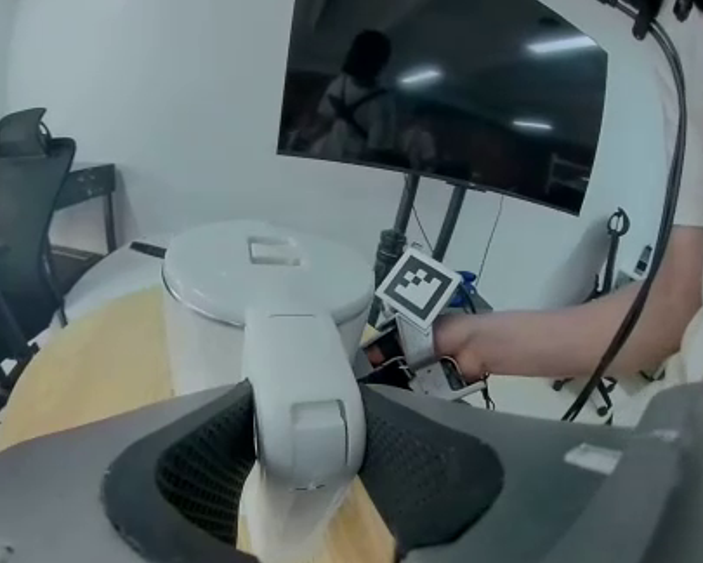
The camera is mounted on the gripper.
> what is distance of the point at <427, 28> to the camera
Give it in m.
Roughly 0.529 m
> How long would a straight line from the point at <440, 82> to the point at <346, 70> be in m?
Roughly 0.268 m
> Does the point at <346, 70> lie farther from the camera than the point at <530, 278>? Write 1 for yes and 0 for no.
0
